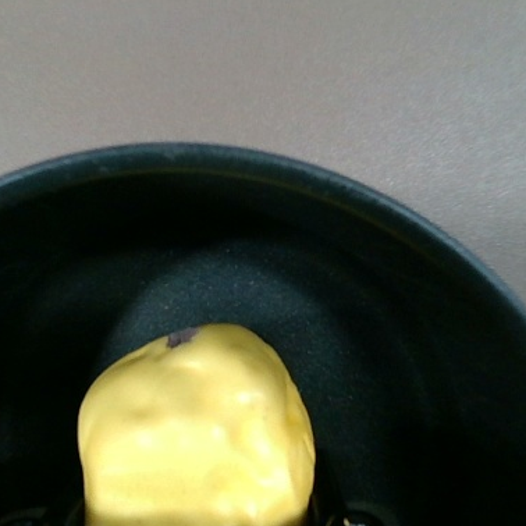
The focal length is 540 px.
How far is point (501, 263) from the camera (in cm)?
17.9
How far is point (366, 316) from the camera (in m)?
0.176
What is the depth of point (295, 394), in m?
0.136
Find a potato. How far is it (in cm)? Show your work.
Pixel: (195, 448)
Edge pixels: (82, 466), (315, 466)
Apparent size = 315 − 82 = 233 px
Real size ≈ 5.4 cm
Distance = focal length × real size ÷ apparent size = 540 × 5.4 ÷ 233 = 12.5 cm
